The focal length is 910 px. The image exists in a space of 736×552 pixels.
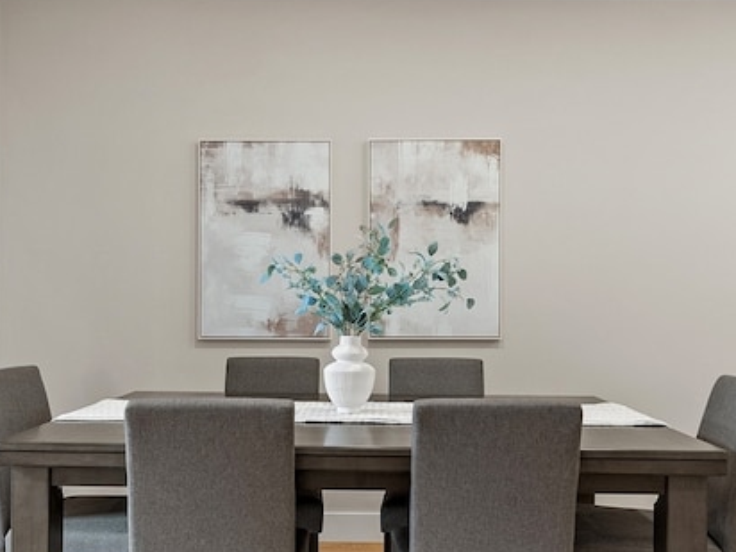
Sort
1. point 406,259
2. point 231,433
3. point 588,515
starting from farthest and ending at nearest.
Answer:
point 406,259 > point 588,515 > point 231,433

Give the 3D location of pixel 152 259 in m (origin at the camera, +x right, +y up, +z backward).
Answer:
(-1.00, 0.07, -4.23)

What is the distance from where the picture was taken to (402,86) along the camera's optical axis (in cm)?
425

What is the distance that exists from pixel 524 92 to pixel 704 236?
3.51ft

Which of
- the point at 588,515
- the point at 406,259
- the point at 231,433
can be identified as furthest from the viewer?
the point at 406,259

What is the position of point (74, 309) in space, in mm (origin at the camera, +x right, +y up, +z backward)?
(-1374, -159, -4224)

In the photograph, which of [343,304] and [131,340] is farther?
[131,340]

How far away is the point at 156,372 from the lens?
4.22 metres

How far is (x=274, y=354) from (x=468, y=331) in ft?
2.99

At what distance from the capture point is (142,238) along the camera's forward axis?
13.9 ft

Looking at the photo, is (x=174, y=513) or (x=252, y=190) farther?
(x=252, y=190)

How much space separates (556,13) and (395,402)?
7.01ft

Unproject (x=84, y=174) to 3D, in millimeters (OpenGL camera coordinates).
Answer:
(-1324, 476, -4240)

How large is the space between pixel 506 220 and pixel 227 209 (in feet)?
4.24

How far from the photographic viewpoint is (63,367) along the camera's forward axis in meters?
4.22

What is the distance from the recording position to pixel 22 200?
13.9ft

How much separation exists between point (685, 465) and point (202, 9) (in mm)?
3069

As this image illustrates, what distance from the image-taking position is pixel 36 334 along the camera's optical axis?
4.23 meters

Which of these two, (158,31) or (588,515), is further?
(158,31)

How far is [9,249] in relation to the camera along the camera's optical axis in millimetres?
4229

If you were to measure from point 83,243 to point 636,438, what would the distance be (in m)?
2.80

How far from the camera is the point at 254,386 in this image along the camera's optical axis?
3.48 m

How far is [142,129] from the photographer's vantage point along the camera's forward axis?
13.9ft
